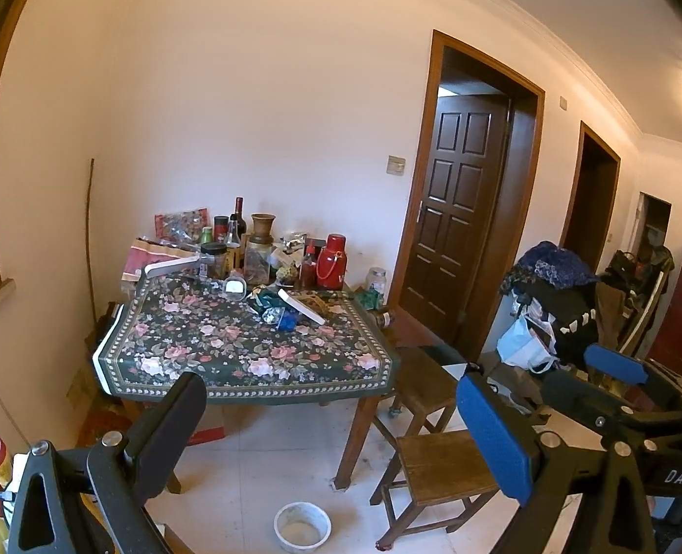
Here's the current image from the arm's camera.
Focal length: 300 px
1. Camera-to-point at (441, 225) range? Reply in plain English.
The point at (441, 225) sits about 2.26 m away.
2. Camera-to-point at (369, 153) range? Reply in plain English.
The point at (369, 153) sits about 1.26 m away.
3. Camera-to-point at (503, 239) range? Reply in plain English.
The point at (503, 239) sits about 1.76 m away.
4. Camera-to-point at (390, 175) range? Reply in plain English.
The point at (390, 175) sits about 1.32 m away.
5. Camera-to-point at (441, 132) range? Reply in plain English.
The point at (441, 132) sits about 2.14 m away.
